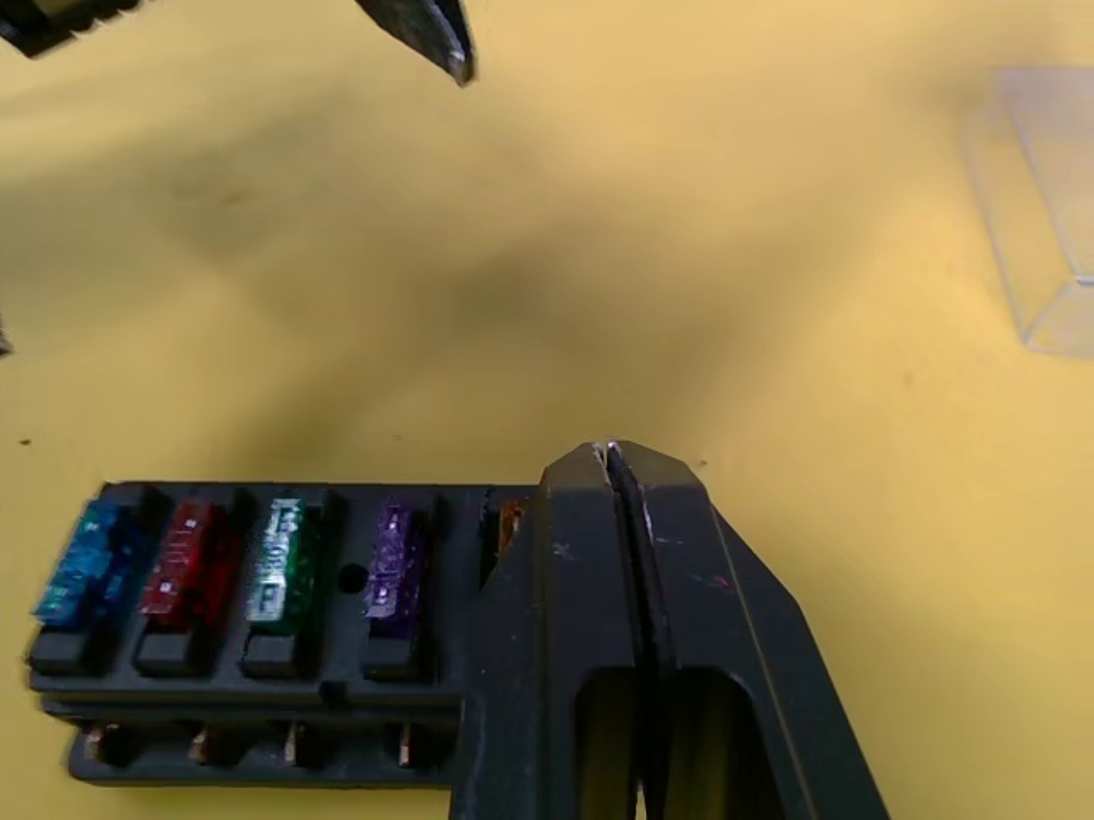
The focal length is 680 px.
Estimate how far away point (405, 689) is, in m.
0.10
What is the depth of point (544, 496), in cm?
8.4
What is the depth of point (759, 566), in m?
0.07
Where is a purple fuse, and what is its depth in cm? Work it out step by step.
Position in the image: (394, 590)
Endpoints: (389, 636), (399, 503)
Size in pixels = √((399 − 389)² + (636 − 503)²) = 133 px
True size ≈ 2.0 cm
Distance from the camera = focal length × true size / size in pixels = 680 × 2.0 / 133 = 10.2 cm
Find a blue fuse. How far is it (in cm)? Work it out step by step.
Position in the image: (96, 568)
Endpoints: (68, 629), (127, 510)
Size in pixels = √((127 − 68)² + (629 − 510)²) = 133 px
True size ≈ 1.9 cm
Distance from the camera = focal length × true size / size in pixels = 680 × 1.9 / 133 = 9.7 cm
